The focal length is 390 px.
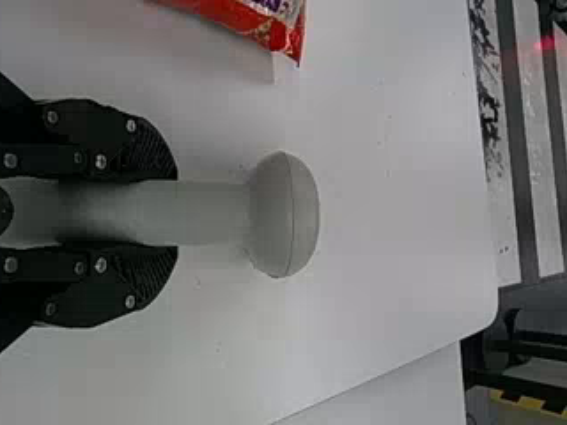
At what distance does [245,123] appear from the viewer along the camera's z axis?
26.9cm

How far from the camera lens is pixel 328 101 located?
325 mm

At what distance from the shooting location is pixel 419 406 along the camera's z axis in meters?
0.428

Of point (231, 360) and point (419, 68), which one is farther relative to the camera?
point (419, 68)

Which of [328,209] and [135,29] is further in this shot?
[328,209]

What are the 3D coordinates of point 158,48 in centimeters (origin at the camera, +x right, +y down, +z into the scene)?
(-7.5, -9.9, 23.4)

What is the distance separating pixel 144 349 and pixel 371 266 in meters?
0.201

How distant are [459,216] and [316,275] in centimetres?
24.0

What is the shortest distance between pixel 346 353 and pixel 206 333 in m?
0.129

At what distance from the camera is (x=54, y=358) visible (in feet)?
0.611

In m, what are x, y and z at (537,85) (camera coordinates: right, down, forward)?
(2.015, -1.006, 2.946)

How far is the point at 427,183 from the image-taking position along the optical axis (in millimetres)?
409

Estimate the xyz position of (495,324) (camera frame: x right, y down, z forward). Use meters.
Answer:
(1.135, 0.604, 2.011)

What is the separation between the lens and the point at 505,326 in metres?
2.066

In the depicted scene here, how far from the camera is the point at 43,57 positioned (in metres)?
0.195

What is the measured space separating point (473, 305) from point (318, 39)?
1.136ft

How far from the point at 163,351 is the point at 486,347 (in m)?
2.161

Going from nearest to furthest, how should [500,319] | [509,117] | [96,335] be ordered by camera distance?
[96,335] < [500,319] < [509,117]

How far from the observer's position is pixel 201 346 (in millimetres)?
233

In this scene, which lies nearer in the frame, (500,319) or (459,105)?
(459,105)

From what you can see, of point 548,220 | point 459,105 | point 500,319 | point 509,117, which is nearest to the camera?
point 459,105

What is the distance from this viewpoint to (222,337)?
9.54 inches

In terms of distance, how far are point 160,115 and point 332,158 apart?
0.477ft
